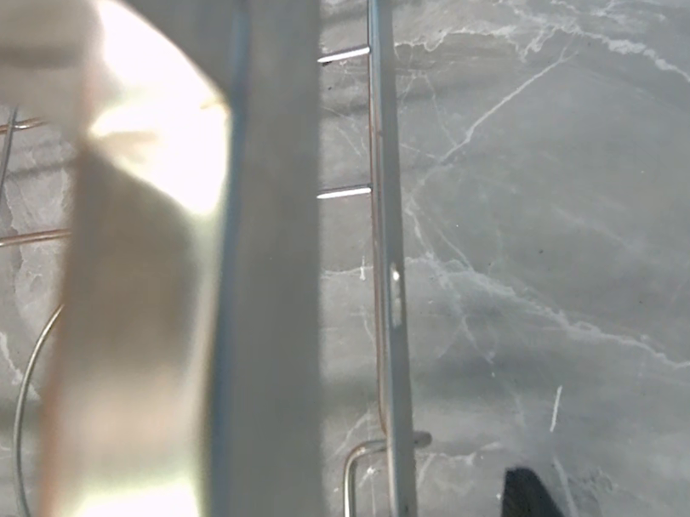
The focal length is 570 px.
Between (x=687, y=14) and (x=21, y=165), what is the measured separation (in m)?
0.27

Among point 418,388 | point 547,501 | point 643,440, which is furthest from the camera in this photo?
point 418,388

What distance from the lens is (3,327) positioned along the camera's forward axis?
245mm

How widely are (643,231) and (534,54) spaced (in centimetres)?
6.7

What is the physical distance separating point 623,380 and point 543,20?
0.375ft

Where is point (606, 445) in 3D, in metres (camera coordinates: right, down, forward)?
(0.072, 0.047, 0.158)

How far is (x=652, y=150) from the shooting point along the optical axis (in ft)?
0.55

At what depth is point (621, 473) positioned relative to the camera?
156 mm

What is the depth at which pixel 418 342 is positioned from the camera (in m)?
0.18

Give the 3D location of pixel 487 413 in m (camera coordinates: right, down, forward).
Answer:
(0.042, 0.041, 0.172)

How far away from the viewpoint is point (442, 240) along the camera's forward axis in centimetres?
18.7

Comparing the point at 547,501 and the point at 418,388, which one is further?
the point at 418,388

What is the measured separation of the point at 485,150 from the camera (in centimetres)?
18.7

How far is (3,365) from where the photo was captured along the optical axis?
0.24 m

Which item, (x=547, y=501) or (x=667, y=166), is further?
(x=667, y=166)

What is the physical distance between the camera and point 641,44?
0.17 meters

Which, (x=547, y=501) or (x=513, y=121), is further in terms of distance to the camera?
(x=513, y=121)

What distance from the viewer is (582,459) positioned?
0.525 feet

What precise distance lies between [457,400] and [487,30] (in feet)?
0.39

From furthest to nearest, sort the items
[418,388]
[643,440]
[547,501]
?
[418,388] > [643,440] > [547,501]

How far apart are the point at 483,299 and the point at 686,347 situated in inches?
2.25

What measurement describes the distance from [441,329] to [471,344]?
1.0 centimetres

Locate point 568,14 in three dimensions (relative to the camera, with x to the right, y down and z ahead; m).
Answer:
(0.079, -0.080, 0.186)
